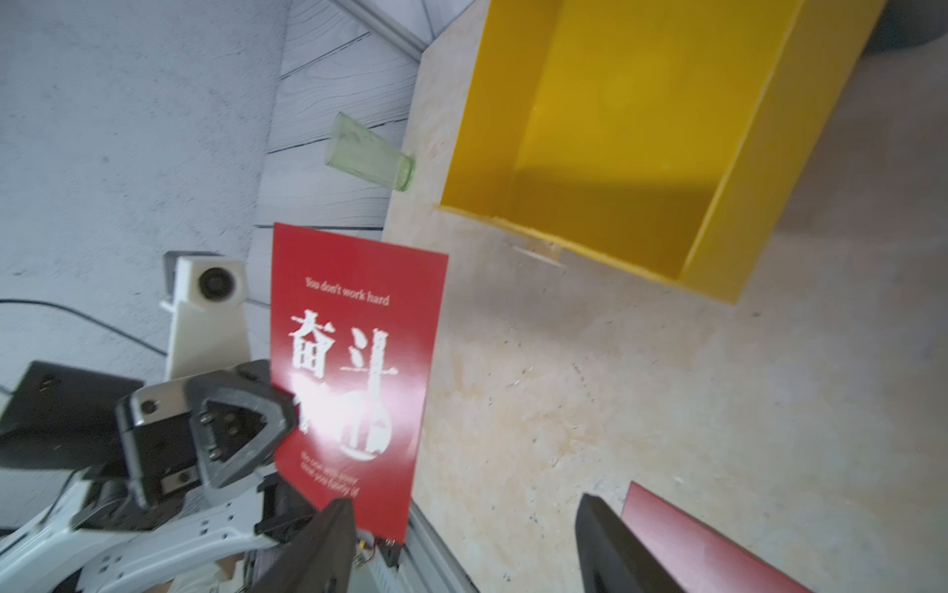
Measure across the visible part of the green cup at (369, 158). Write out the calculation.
Real size ≈ 7.6 cm
Edge pixels: (360, 178), (380, 136)
Apparent size = sqrt((380 - 360)^2 + (178 - 136)^2) = 47 px
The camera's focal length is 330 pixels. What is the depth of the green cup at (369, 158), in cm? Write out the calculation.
Distance = focal length * real size / apparent size = 330 * 7.6 / 47 = 53.4 cm
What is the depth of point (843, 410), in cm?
15.8
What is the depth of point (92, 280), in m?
0.554
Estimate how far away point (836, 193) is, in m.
0.171
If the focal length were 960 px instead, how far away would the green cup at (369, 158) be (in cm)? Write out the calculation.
Distance = focal length * real size / apparent size = 960 * 7.6 / 47 = 155.2 cm
